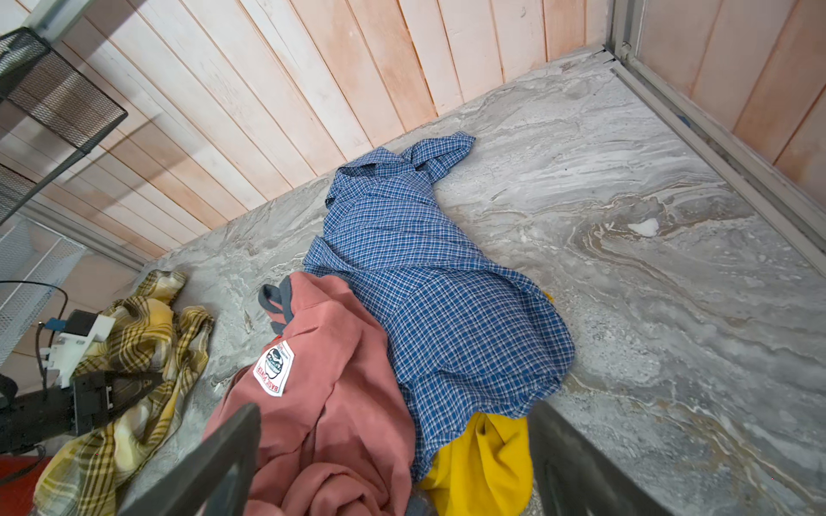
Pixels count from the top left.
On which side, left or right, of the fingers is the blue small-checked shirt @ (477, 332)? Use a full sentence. With respect to the fingers, the blue small-checked shirt @ (477, 332) is located on the right.
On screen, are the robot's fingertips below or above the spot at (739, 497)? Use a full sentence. In the camera image, the robot's fingertips are above the spot at (739, 497).
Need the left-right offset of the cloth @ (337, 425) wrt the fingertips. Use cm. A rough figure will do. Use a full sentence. The arm's lateral step to align the jaws with the cloth @ (337, 425) is 4cm to the left.
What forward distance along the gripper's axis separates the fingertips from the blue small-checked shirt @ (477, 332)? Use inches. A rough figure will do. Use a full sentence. The along-axis distance from the fingertips to the blue small-checked shirt @ (477, 332) works out to 5in.
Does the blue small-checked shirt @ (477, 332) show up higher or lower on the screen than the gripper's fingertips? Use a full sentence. The blue small-checked shirt @ (477, 332) is higher in the picture.
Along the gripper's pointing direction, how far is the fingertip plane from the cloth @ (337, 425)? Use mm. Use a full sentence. Ignoring sideways offset, the cloth @ (337, 425) is ahead of the fingertips along the gripper's pointing direction by 88mm.
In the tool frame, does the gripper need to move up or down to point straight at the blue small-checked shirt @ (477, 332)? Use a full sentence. For pointing at the blue small-checked shirt @ (477, 332), the required vertical shift in gripper coordinates is down.
